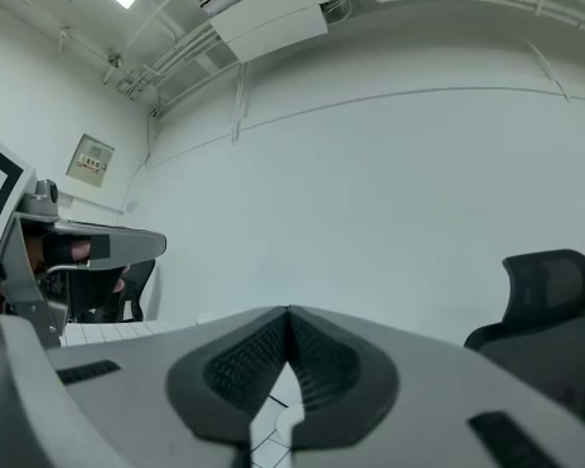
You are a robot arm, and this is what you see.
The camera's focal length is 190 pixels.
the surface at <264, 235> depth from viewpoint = 104.6 centimeters.
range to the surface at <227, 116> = 137.8 centimeters.
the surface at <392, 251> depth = 76.2 centimeters.
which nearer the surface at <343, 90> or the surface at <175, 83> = The surface at <343, 90>.
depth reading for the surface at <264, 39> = 94.3 centimeters.
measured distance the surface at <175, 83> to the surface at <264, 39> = 130.2 centimeters.
